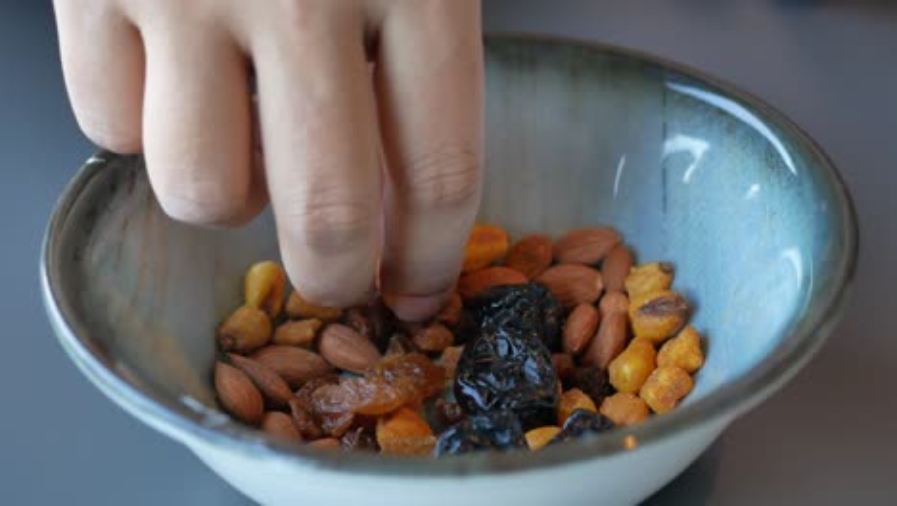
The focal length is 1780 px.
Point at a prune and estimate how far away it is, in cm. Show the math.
Location: (510, 357)
Endpoints: (505, 409), (518, 286)
Size in pixels = √((518 − 505)² + (409 − 286)²) = 124 px
Actual size ≈ 2.8 cm
Distance from the camera = focal length × actual size / size in pixels = 1780 × 2.8 / 124 = 40.2 cm
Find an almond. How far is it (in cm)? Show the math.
Location: (292, 363)
Endpoints: (253, 355), (330, 370)
Size in pixels = √((330 − 253)² + (370 − 355)²) = 78 px
Actual size ≈ 1.9 cm
Distance from the camera = focal length × actual size / size in pixels = 1780 × 1.9 / 78 = 43.4 cm
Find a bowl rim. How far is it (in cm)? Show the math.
Location: (466, 464)
Endpoints: (87, 372), (846, 298)
Size in pixels = √((846 − 87)² + (372 − 298)²) = 763 px
Actual size ≈ 14.2 cm
Distance from the camera = focal length × actual size / size in pixels = 1780 × 14.2 / 763 = 33.1 cm
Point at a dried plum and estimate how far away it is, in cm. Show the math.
Location: (482, 434)
Endpoints: (436, 445), (522, 428)
Size in pixels = √((522 − 436)² + (445 − 428)²) = 88 px
Actual size ≈ 1.8 cm
Distance from the camera = focal length × actual size / size in pixels = 1780 × 1.8 / 88 = 36.4 cm
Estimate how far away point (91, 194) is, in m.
0.39
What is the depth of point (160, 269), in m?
0.41
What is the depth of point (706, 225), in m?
0.43
